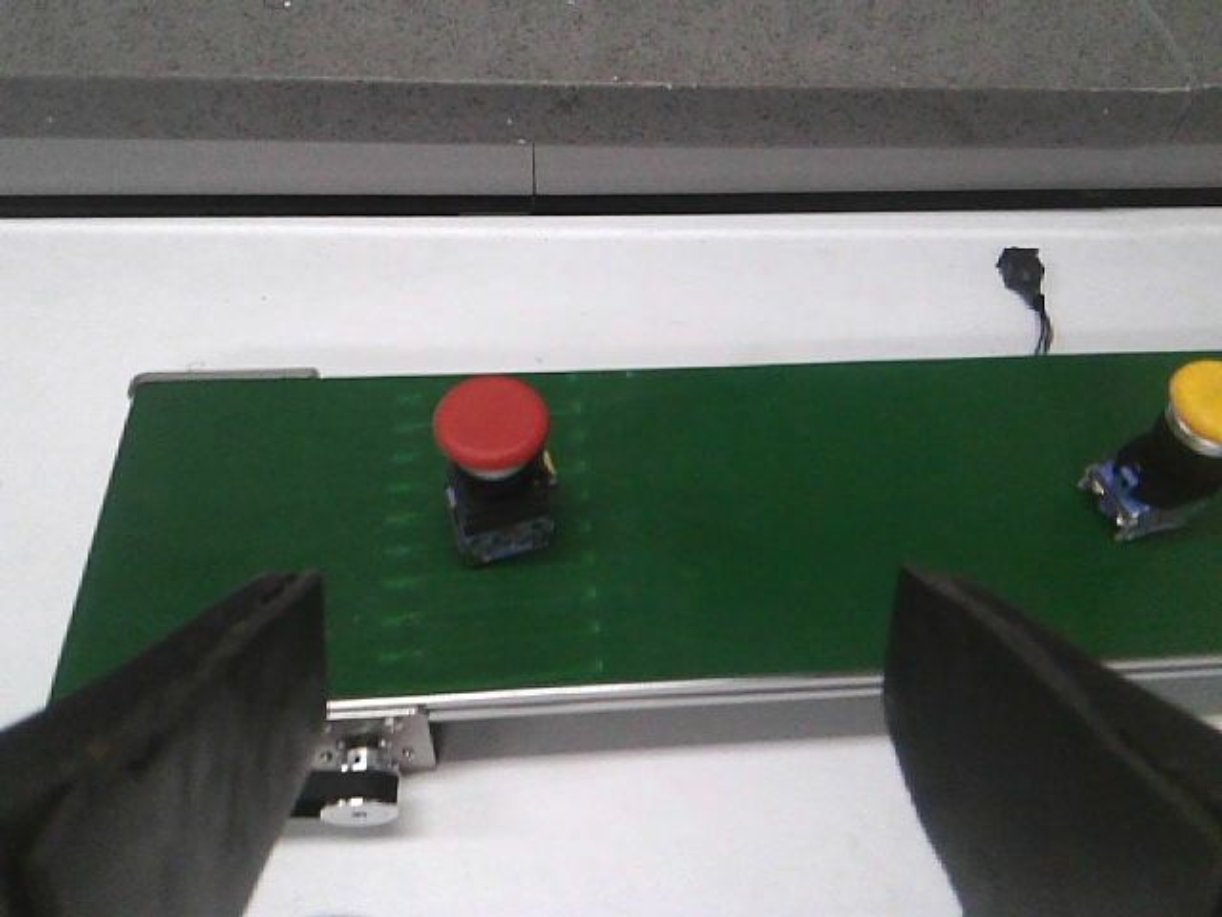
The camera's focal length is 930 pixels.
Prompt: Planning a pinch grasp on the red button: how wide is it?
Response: About 38 millimetres, judging by the image.

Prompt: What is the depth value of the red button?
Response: Around 310 millimetres.

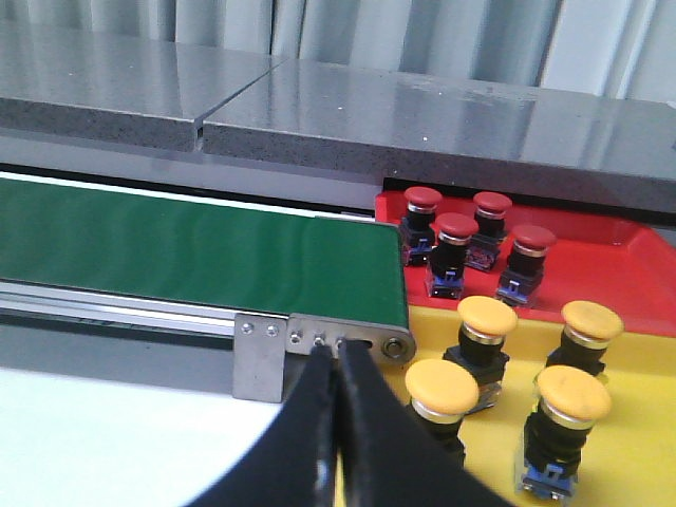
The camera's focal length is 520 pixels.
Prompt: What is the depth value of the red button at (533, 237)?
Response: Around 444 millimetres.

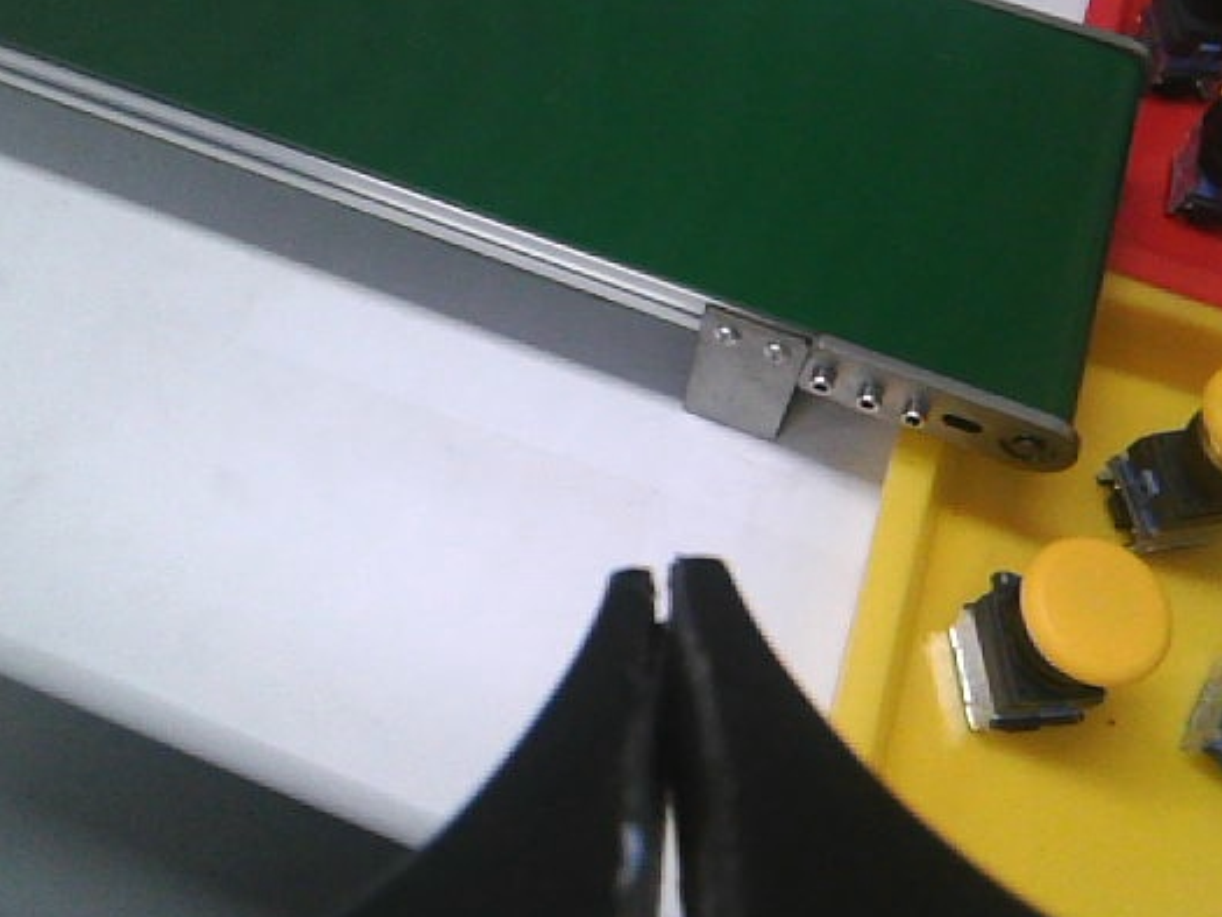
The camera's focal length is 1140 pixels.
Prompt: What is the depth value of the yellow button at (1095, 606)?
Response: Around 292 millimetres.

